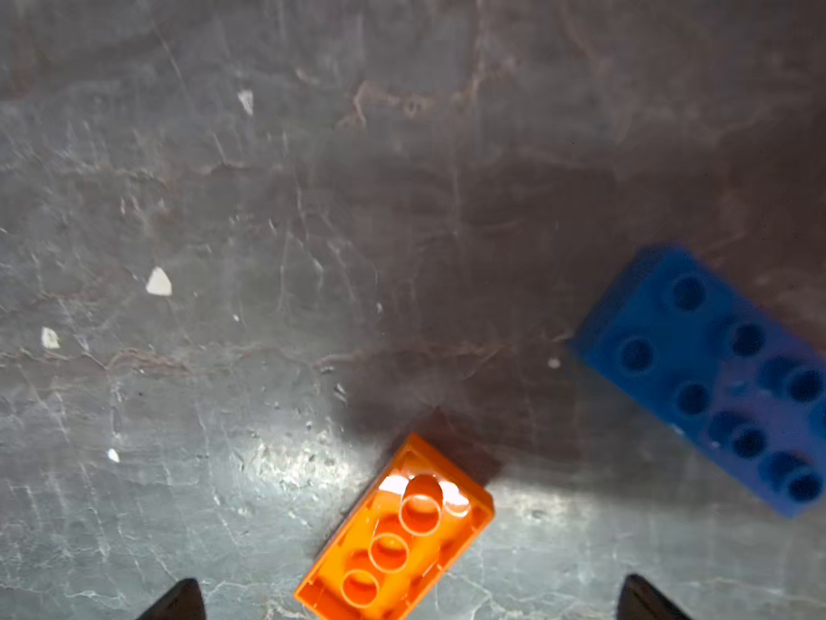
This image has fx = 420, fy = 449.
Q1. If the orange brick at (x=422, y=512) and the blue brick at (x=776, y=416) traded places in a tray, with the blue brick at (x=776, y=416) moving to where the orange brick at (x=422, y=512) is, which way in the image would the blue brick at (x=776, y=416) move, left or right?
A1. left

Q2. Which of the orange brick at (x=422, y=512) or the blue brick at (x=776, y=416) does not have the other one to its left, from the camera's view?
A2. the orange brick

